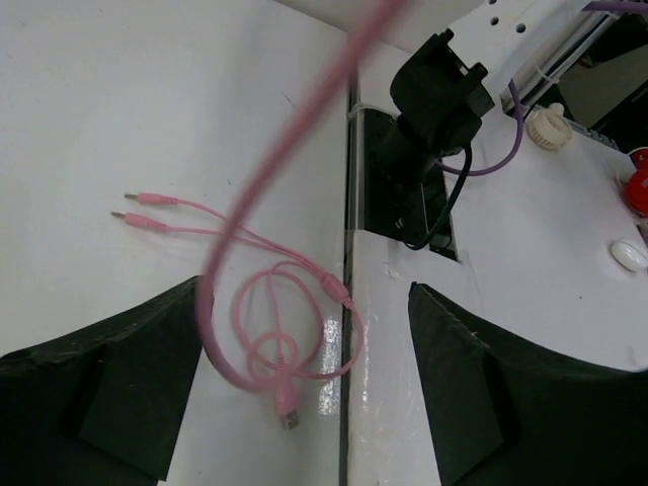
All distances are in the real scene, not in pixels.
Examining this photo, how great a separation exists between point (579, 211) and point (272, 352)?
53.9 centimetres

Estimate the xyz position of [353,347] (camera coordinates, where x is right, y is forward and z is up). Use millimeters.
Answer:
(25, 328, -83)

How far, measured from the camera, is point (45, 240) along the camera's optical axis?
0.283 meters

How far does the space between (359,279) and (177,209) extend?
0.564 feet

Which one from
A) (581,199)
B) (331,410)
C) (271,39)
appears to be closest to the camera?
(331,410)

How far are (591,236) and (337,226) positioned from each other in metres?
0.417

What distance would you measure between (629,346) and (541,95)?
0.414 m

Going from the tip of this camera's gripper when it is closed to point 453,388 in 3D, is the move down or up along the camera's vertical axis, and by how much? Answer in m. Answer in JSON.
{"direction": "down", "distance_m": 0.018}

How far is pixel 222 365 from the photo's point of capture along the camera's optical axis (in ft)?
0.932

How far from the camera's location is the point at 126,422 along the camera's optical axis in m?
0.088

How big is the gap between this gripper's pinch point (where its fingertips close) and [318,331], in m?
0.186

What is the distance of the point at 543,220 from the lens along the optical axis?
0.548 meters

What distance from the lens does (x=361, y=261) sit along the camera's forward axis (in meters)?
0.378

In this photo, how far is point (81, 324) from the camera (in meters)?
0.263

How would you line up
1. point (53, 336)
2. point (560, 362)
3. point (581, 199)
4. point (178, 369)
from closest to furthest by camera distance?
1. point (560, 362)
2. point (178, 369)
3. point (53, 336)
4. point (581, 199)

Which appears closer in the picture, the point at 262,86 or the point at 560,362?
the point at 560,362

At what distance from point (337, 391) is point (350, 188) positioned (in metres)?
0.218

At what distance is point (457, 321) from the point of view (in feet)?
0.335

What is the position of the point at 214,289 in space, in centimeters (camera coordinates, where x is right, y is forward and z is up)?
(-8.6, 31.3, -3.3)

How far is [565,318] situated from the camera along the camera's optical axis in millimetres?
456

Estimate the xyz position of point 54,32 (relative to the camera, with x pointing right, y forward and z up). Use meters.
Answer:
(-0.269, 0.392, 0.213)

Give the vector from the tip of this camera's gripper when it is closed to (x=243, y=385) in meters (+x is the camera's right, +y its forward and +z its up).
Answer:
(-0.051, 0.133, -0.082)

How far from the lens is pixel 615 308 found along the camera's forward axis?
1.651ft

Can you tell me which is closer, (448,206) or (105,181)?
(105,181)

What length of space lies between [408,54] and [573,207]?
1.159ft

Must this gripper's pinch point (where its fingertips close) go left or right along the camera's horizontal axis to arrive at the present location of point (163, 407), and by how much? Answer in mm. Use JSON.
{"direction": "left", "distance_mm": 38}

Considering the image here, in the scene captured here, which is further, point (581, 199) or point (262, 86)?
point (581, 199)
